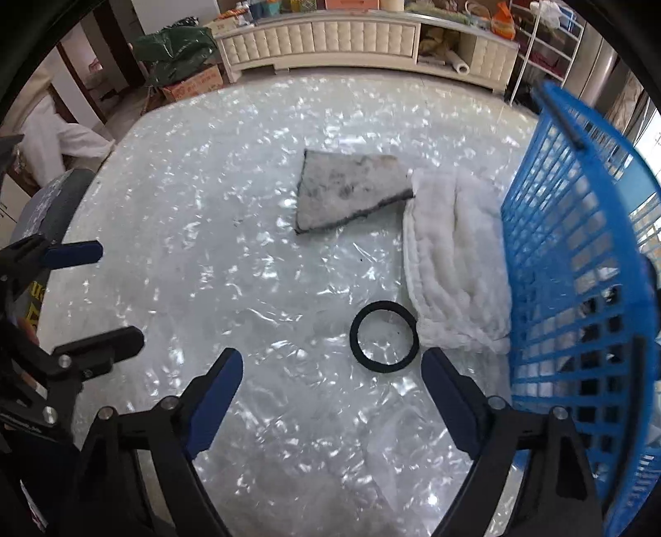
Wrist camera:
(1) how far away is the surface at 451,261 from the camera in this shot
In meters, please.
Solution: I'd say 0.201 meters.
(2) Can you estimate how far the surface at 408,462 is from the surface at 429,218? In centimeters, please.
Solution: roughly 22.1 centimeters
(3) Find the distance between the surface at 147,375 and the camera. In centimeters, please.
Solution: 21.0 centimeters.
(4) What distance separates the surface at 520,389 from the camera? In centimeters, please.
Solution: Looks like 14.2 centimeters.
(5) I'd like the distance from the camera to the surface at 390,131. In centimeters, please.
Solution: Close to 29.2 centimeters.
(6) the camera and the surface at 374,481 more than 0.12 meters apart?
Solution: Yes.
